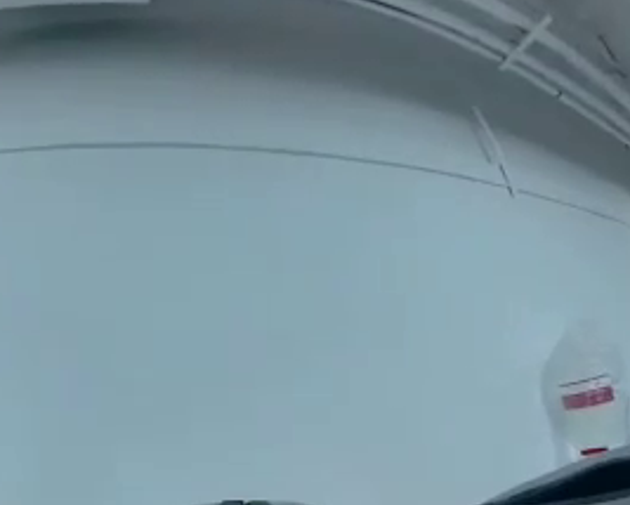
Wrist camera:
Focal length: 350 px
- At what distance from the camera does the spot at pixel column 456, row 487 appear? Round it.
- The estimated depth of the spot at pixel column 456, row 487 from the camera is 0.9 meters.
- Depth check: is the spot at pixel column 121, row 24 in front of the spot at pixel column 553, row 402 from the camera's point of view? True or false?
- False
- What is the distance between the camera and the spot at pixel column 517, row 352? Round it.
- From the lens, the spot at pixel column 517, row 352 is about 1.3 meters away.
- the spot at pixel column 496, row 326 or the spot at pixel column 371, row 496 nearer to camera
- The spot at pixel column 496, row 326 and the spot at pixel column 371, row 496 differ in depth, and the closer of them is the spot at pixel column 371, row 496.
